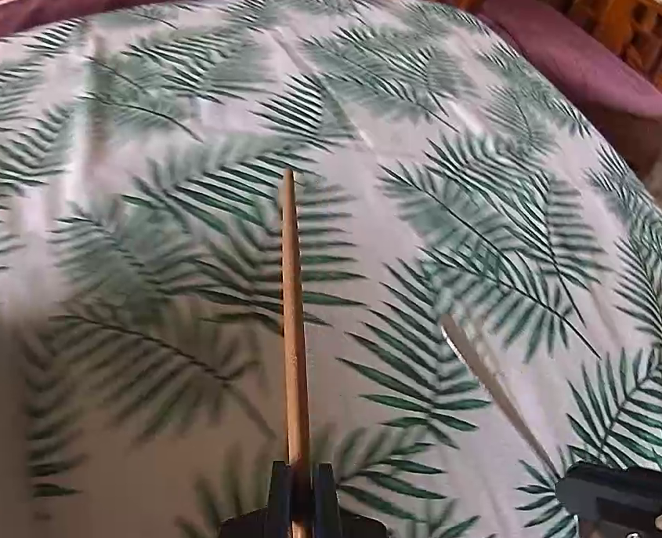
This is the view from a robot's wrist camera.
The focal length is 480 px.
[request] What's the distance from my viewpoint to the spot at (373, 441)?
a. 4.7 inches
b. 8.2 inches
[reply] b.
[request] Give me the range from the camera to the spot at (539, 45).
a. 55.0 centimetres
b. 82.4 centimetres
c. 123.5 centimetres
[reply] b.
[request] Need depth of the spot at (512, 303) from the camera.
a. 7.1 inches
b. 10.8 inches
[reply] b.
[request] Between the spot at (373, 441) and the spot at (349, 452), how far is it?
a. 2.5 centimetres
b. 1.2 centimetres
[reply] b.
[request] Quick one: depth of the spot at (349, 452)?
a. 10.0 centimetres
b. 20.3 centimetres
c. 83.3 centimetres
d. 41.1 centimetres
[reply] b.
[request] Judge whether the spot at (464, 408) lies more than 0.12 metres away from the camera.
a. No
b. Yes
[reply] b.
